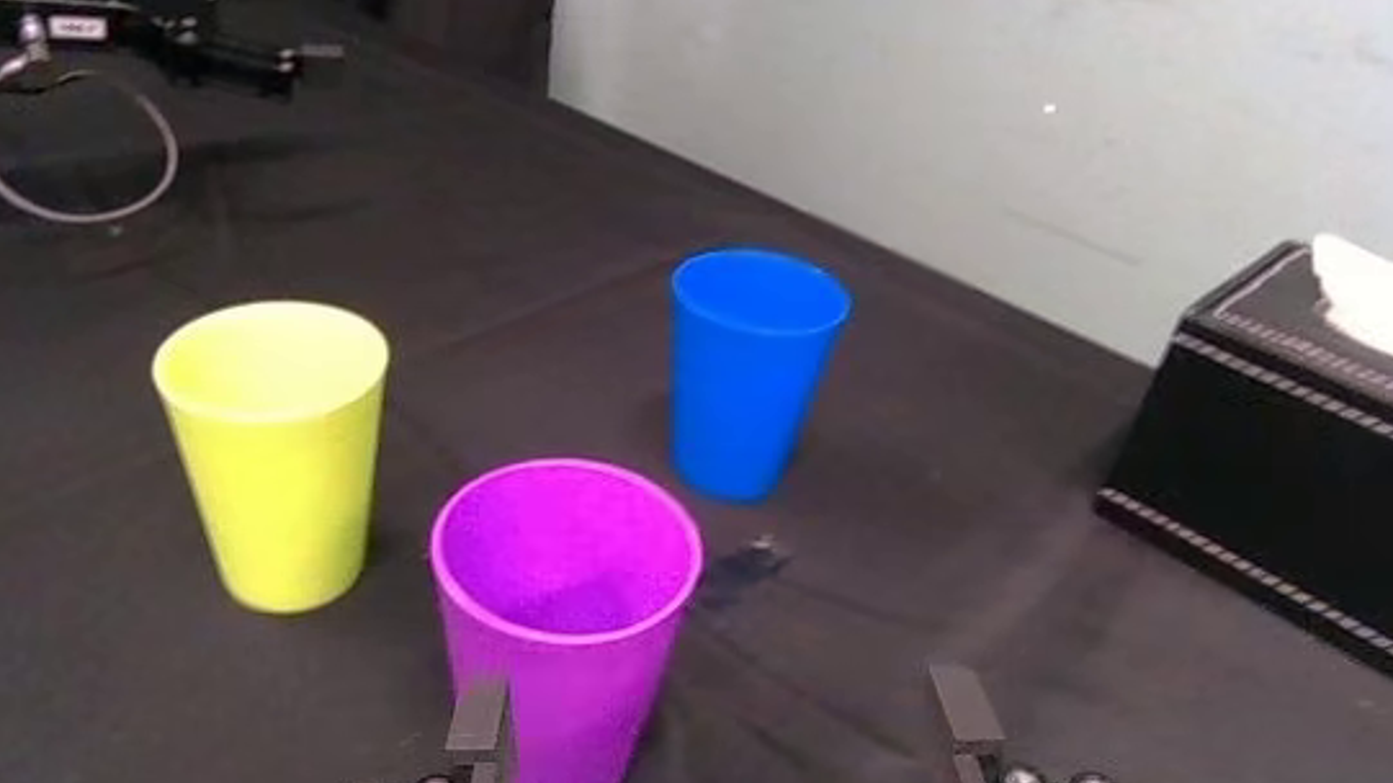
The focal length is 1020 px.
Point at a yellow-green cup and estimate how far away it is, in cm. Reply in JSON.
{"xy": [276, 452], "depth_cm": 27.1}
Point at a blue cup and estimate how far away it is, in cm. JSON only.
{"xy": [758, 372], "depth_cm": 35.1}
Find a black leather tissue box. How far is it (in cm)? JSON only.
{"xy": [1340, 452], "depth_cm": 34.1}
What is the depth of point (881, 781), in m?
0.29
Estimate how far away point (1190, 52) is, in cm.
69.4
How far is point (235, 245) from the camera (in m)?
0.52
